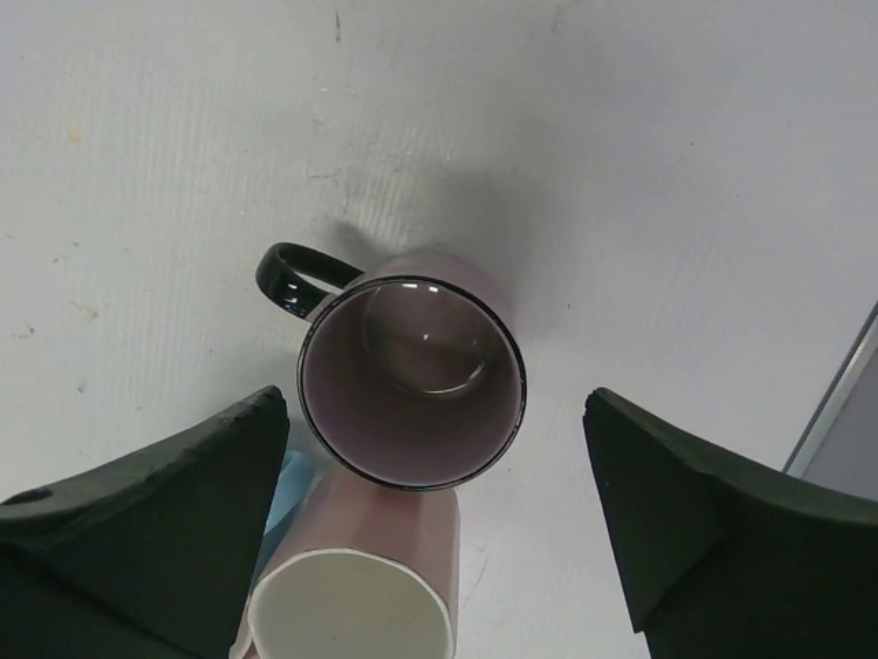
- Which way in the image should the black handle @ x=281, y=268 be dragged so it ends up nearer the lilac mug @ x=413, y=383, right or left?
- Right.
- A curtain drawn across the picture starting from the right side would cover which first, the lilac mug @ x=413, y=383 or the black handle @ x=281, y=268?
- The lilac mug.
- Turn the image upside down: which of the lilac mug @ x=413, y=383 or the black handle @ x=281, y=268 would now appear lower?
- The black handle.
